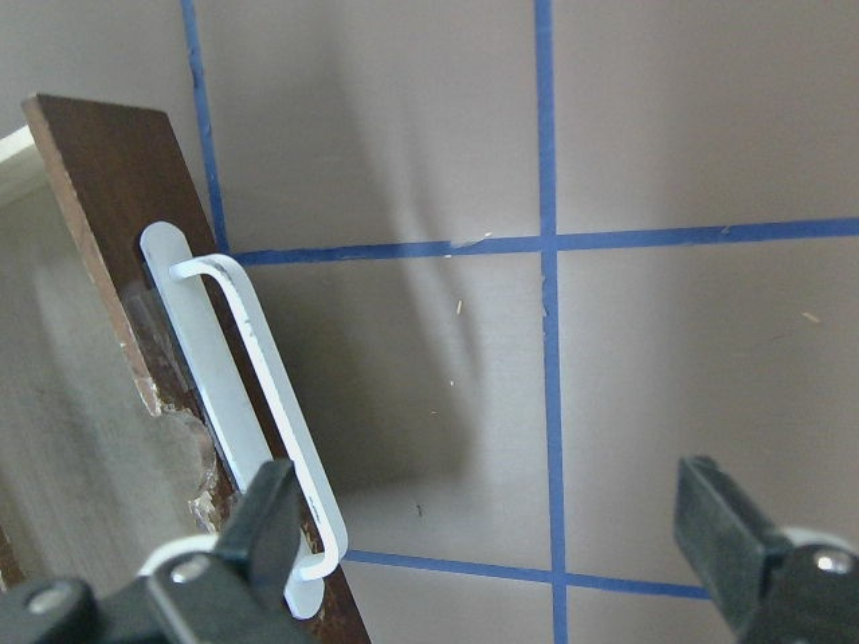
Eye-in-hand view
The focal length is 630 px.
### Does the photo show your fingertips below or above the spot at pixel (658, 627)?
Above

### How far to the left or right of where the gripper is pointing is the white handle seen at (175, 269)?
5 in left

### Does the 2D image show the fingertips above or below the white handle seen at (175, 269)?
Below

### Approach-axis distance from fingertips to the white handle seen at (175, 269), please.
Approximately 5 in

